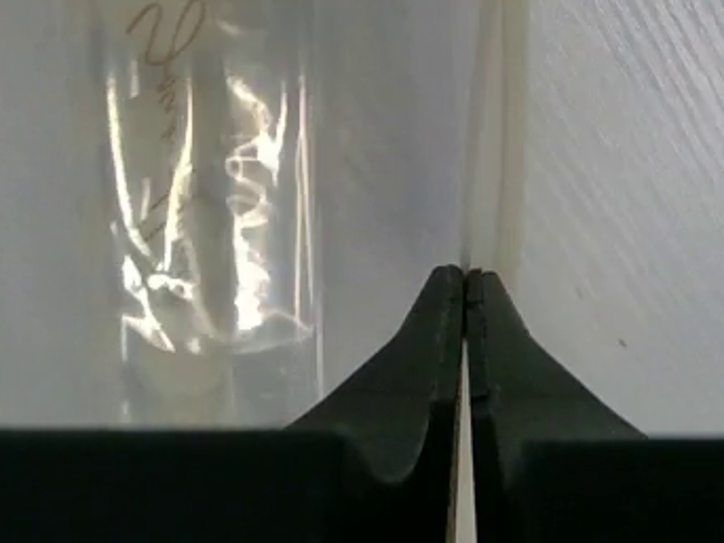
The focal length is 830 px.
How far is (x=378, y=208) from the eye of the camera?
0.587ft

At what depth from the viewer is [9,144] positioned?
0.606 ft

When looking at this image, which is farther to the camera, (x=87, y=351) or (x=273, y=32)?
(x=87, y=351)

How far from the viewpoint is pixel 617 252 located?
0.176 metres

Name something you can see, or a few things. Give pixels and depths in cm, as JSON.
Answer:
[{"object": "zip-top bag", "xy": [216, 94], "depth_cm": 17.3}]

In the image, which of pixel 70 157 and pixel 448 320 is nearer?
pixel 448 320

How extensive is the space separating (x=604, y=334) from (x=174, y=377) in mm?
102

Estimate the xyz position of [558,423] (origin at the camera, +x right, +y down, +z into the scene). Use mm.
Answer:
(19, 15, 80)

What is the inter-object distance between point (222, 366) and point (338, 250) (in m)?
0.042

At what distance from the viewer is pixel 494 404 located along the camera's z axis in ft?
0.284

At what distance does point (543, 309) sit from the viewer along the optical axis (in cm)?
18.4

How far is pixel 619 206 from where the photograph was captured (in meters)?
0.171

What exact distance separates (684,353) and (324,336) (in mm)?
83

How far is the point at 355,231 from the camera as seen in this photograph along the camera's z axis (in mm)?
182

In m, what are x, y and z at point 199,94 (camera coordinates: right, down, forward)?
(-0.033, -0.037, 0.173)

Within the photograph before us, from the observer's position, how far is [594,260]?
17.7cm

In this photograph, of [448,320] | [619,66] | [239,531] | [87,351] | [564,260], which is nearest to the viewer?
[239,531]
